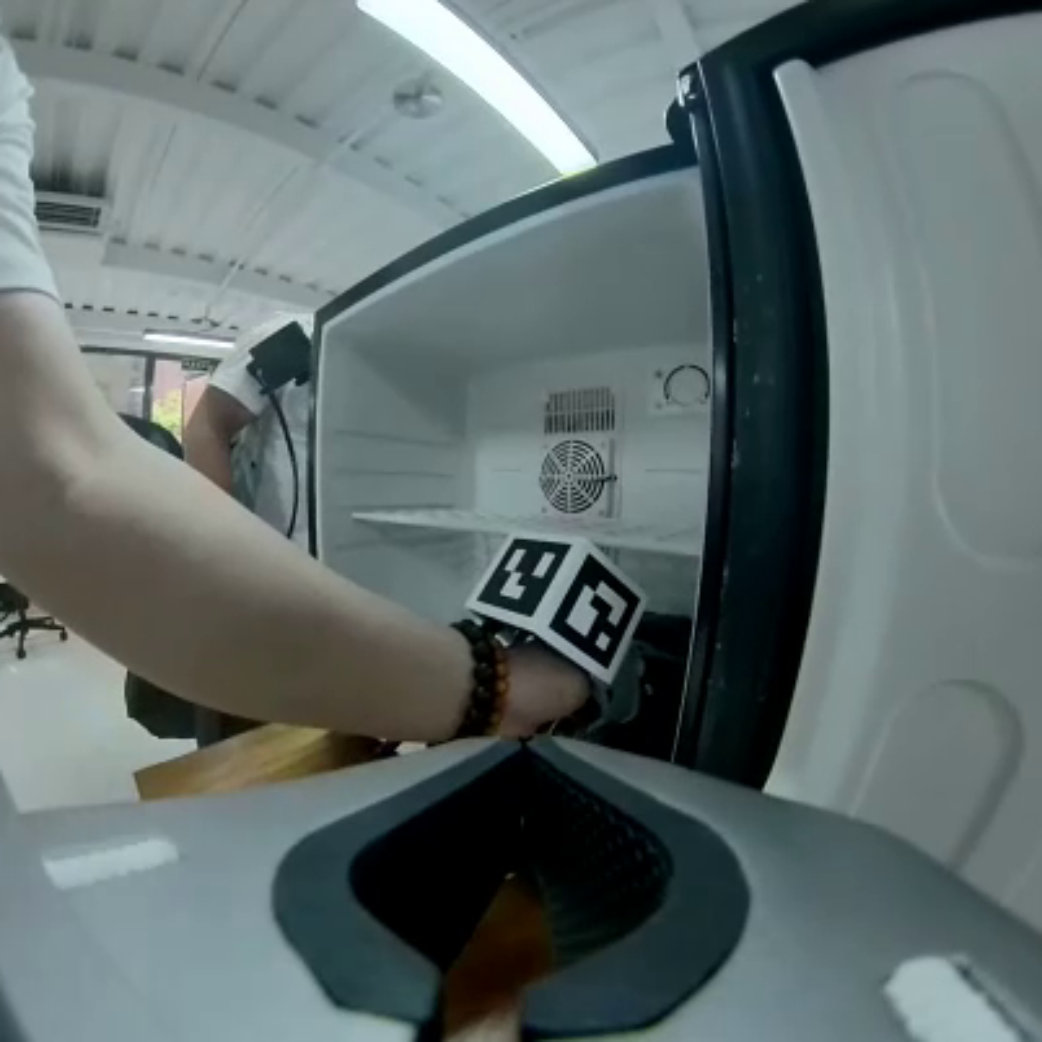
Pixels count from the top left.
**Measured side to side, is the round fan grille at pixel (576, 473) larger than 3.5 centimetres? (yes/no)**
Yes.

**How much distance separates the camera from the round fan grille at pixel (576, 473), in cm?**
42 centimetres.

